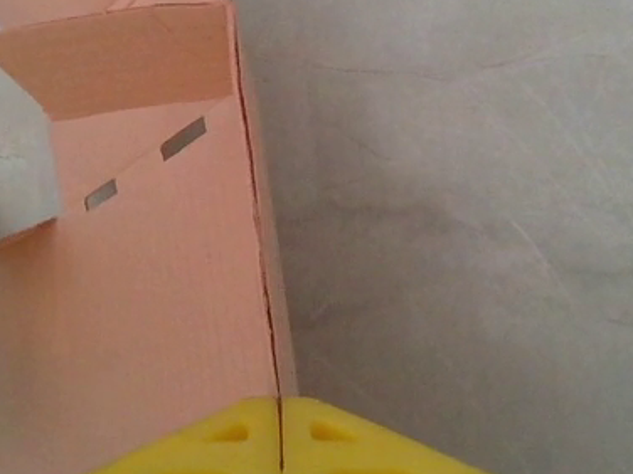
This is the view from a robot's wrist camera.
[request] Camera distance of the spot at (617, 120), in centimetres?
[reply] 16.6
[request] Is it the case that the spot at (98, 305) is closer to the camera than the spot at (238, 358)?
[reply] nope
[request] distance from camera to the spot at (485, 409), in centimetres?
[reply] 17.2
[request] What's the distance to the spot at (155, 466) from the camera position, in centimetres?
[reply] 7.3
